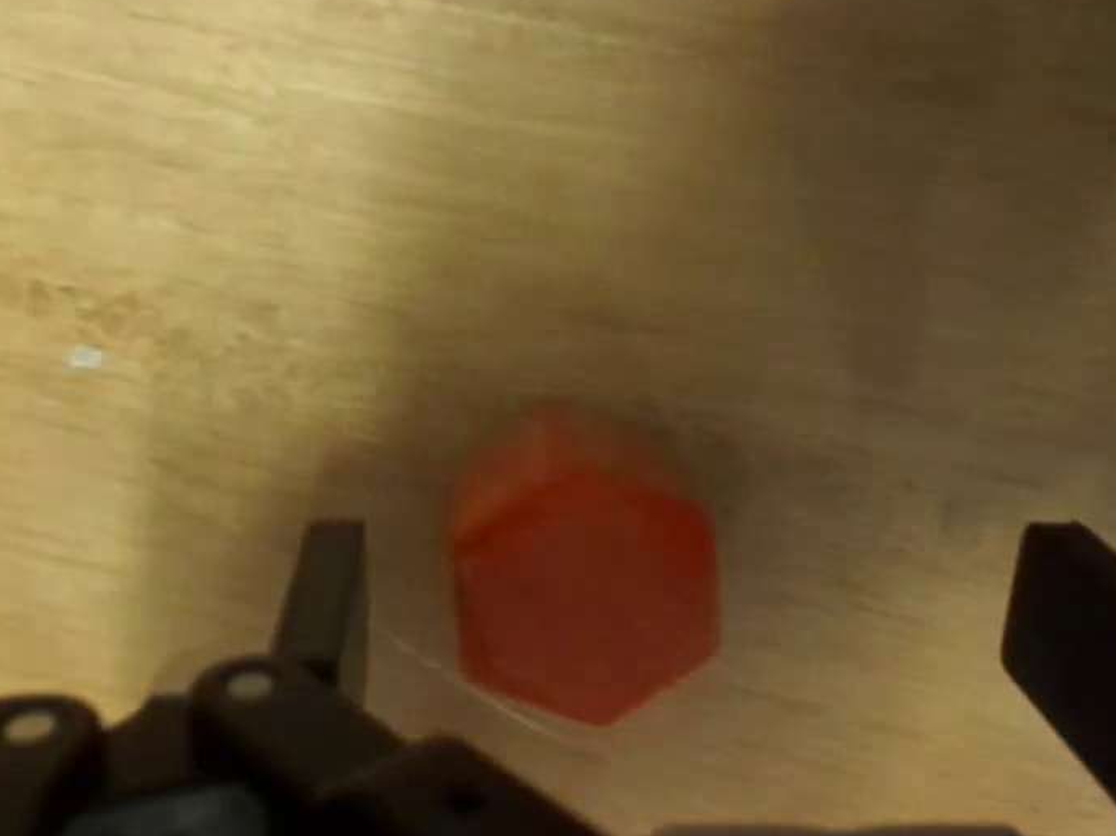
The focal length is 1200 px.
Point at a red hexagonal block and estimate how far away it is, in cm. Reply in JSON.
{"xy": [589, 590], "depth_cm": 15.4}
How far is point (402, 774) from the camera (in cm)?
9.3
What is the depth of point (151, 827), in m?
0.110
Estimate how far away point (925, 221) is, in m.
0.169
